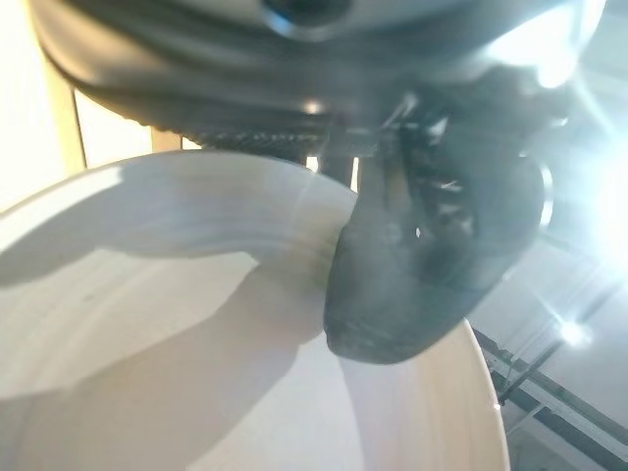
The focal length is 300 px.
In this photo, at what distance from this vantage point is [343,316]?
0.071 m

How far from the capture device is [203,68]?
0.061 metres

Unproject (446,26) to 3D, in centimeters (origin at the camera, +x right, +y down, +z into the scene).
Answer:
(2.6, -4.8, 6.4)

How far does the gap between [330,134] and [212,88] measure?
0.027 m

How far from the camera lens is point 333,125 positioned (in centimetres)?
6.8

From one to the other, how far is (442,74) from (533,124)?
0.170ft

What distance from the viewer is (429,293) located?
0.222 ft

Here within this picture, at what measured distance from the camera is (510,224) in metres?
0.068

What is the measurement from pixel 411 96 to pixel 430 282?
0.140ft

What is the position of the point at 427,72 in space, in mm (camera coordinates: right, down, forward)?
(23, -40, 68)

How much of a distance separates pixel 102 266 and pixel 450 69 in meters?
0.084

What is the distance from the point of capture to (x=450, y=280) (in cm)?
6.7

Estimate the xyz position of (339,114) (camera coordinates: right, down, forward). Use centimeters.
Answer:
(0.2, -3.0, 6.7)

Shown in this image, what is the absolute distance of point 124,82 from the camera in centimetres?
11.4

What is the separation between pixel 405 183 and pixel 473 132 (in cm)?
2.5

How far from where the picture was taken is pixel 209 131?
0.247 feet

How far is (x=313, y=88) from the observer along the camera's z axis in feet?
0.210

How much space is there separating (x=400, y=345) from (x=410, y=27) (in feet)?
0.228
